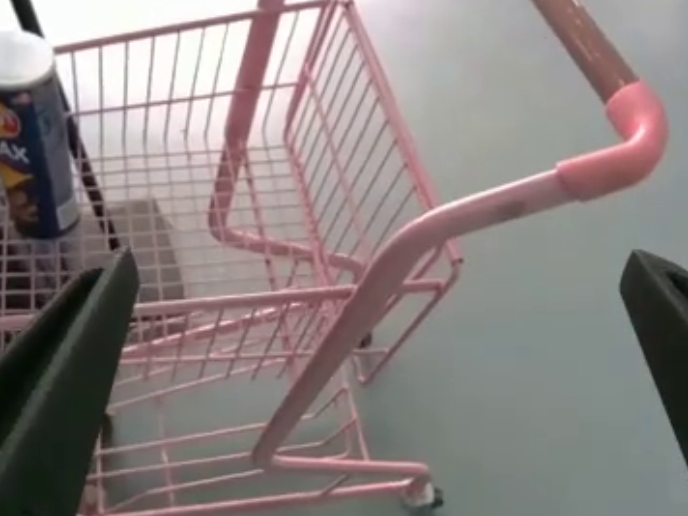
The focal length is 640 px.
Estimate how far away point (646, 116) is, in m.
0.39
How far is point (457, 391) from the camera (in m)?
1.26
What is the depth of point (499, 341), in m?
1.33
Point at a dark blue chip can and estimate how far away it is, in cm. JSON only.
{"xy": [22, 134], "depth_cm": 54.2}
